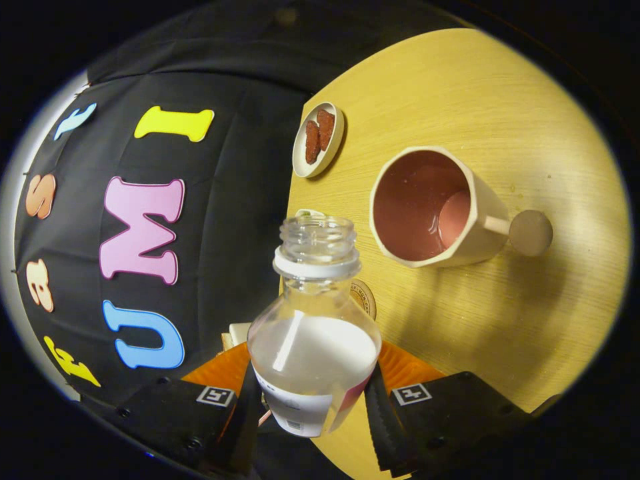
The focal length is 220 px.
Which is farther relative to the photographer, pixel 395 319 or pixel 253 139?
pixel 253 139

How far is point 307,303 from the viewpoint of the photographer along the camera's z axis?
0.084m

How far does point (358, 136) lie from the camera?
345 millimetres

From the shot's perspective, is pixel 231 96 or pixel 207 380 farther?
pixel 231 96

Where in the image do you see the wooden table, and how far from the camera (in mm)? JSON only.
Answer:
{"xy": [483, 319], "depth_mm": 150}

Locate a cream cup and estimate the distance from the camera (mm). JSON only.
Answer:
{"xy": [427, 207], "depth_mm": 181}

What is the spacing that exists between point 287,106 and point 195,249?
69.9 cm

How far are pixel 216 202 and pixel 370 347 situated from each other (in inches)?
25.66

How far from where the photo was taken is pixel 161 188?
0.527 m

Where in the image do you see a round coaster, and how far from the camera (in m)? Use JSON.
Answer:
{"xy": [365, 297], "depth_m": 0.294}

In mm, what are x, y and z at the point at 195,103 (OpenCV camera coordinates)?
(-456, -588, 549)

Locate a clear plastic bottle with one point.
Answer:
[314,333]

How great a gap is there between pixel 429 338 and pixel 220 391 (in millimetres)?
220

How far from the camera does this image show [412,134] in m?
0.244

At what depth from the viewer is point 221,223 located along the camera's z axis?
61.5 cm

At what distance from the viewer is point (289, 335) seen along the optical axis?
3.14 inches

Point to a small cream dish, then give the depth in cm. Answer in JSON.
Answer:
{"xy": [319, 138], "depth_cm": 43.2}

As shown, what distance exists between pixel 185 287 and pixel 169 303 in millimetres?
88

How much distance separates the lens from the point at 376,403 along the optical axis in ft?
0.202

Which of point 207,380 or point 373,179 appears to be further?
point 373,179

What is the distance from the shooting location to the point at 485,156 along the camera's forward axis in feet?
0.517

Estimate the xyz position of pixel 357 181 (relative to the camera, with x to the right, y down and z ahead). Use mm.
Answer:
(62, -110, 344)
